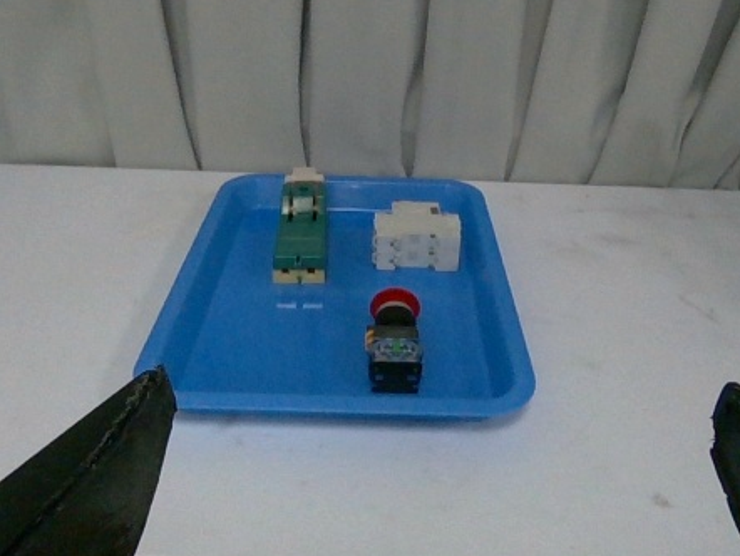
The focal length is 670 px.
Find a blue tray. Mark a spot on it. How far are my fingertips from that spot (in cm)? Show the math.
Where the fingertips would meet: pixel (431, 377), depth: about 10.2 cm
Blue tray: pixel (248, 344), depth: about 50.9 cm
Ahead = object depth - fingertip depth = 50.9 - 10.2 = 40.7 cm
Right of the fingertips: about -10.3 cm
Down from the fingertips: about 6.1 cm
Distance = sqrt(ahead^2 + right^2 + down^2) = sqrt(40.7^2 + (-10.3)^2 + 6.1^2) = 42.4 cm
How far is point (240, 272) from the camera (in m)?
0.59
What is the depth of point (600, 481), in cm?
40.8
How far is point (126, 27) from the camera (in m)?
0.66
